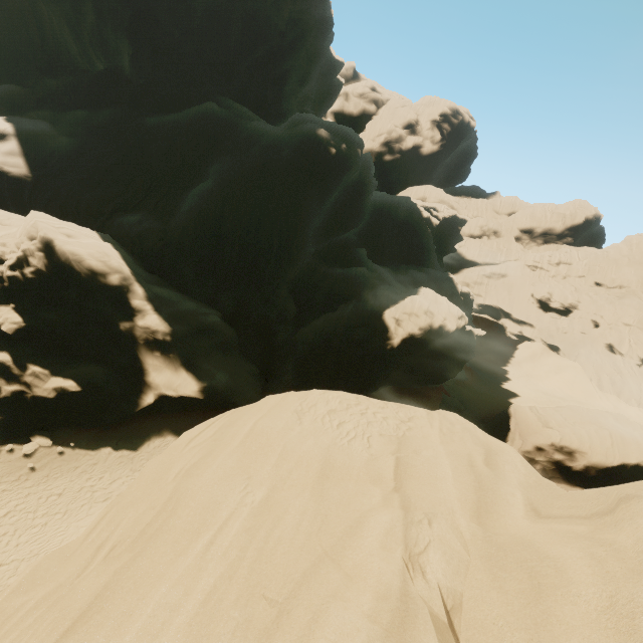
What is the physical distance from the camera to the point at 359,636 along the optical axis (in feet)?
9.77

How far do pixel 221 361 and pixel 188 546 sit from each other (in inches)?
857

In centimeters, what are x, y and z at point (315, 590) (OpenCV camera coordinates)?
(-6, 313, 375)

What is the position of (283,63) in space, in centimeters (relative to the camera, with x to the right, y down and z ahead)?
(-480, -3284, 4097)

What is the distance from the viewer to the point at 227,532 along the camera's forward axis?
5625mm

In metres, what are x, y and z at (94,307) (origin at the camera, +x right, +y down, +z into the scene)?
(-15.57, -0.93, 22.09)

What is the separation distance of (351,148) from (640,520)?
36527mm

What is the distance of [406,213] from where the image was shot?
47.2 meters

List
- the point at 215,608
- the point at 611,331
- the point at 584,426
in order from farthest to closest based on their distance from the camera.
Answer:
1. the point at 611,331
2. the point at 584,426
3. the point at 215,608

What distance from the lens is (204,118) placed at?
3412cm

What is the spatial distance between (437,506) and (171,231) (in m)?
32.8

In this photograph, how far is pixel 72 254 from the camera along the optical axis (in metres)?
21.6

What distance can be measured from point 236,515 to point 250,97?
4879 centimetres

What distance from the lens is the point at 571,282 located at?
59.0 meters

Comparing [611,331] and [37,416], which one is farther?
[611,331]

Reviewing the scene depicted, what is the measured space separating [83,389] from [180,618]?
67.1ft

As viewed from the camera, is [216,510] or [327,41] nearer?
[216,510]

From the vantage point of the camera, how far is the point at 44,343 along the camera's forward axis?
801 inches

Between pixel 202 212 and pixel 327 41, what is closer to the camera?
pixel 202 212

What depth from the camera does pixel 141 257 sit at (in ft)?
102

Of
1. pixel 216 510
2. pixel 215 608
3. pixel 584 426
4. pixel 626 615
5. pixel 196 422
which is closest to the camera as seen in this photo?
pixel 626 615

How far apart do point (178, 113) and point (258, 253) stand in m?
18.9

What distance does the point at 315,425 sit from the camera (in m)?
8.22
